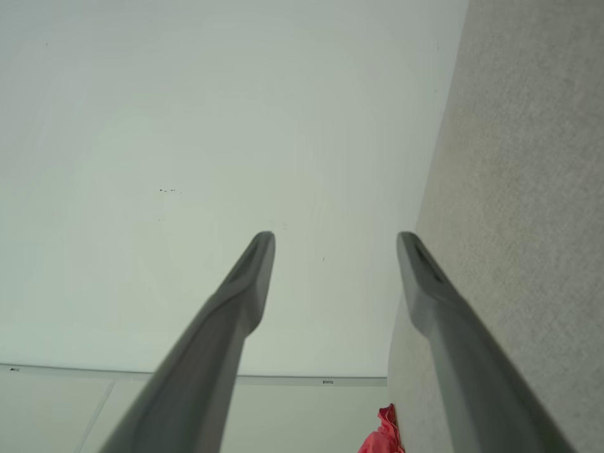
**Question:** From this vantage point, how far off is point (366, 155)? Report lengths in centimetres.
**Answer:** 60.2

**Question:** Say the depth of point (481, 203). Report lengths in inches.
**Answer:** 9.7

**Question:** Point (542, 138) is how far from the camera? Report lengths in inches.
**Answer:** 6.8

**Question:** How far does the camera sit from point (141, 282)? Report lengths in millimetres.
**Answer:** 902

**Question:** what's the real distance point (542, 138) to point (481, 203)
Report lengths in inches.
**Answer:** 3.2

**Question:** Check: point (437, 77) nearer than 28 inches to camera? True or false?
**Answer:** true

